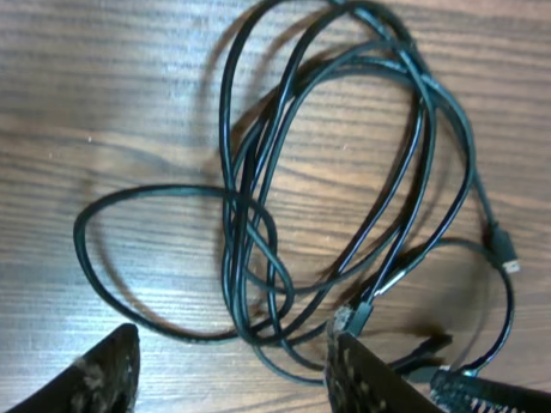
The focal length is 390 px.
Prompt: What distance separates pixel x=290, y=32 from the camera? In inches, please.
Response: 7.6

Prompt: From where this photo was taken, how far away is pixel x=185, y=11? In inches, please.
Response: 6.8

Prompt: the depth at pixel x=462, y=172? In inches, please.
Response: 10.3

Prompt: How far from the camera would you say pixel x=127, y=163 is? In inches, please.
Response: 7.3

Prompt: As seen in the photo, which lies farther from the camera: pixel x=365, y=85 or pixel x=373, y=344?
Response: pixel x=373, y=344

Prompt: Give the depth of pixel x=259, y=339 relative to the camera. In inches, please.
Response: 9.4

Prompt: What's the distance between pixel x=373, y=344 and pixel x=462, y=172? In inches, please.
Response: 5.3

